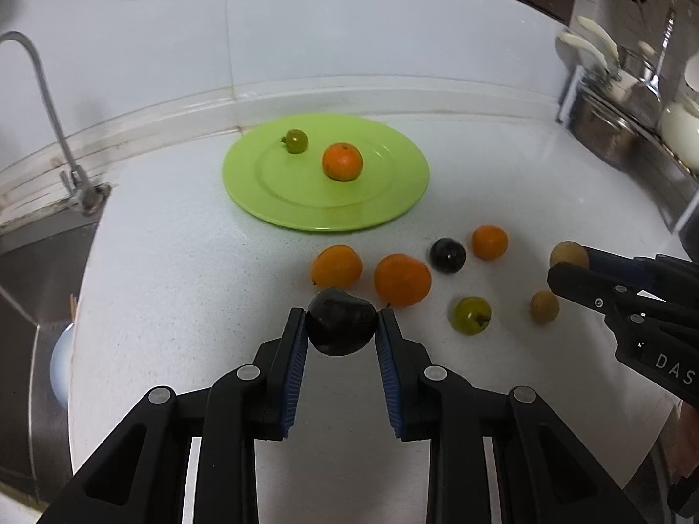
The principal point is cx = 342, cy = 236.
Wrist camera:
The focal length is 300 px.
With the camera at the origin and axes x right, y down, z forward, what are the coordinates of the tap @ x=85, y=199 in millimeters?
(-315, -51, 268)
